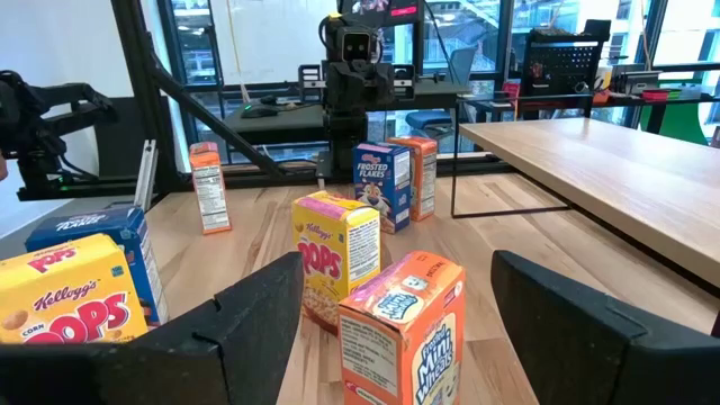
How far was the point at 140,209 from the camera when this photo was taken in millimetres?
325

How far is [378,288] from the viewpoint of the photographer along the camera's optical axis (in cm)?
20.1

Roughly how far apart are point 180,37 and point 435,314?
3.930 metres

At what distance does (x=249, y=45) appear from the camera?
10.807ft

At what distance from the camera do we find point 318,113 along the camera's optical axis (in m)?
1.250

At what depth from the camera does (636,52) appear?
3.319m

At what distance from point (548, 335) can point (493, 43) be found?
13.109 feet

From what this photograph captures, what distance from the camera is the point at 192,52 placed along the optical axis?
3374 millimetres

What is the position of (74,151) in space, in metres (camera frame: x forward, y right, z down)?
(3.170, -2.569, -0.456)

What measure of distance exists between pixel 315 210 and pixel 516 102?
7.206ft

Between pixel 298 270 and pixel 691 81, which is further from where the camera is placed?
pixel 691 81

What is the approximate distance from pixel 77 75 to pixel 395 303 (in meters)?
4.033

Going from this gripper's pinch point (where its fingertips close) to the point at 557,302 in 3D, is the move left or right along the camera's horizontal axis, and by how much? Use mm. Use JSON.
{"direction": "right", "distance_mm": 29}

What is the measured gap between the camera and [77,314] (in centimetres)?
24.4

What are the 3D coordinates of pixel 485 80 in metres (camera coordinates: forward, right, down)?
(3.634, 1.187, -1.229)

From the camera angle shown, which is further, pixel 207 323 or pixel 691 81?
pixel 691 81

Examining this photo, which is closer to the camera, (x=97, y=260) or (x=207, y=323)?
(x=207, y=323)

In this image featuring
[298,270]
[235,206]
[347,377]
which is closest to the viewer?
[298,270]

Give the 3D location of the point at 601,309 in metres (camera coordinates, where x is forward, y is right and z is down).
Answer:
(0.068, 0.044, 0.020)

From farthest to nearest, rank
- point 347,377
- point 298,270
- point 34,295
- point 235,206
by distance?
point 235,206 > point 34,295 > point 347,377 > point 298,270

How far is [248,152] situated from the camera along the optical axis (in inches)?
28.37

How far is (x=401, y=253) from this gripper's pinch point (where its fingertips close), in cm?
37.9

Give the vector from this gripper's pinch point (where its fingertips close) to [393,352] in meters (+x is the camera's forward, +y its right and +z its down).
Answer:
(0.069, 0.002, 0.055)

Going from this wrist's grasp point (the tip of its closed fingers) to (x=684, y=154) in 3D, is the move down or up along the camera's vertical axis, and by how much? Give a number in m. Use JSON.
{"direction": "up", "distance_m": 0.064}

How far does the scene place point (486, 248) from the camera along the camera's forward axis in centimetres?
48.9

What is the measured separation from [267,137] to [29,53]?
2915 mm

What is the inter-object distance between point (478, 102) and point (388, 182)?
2135mm
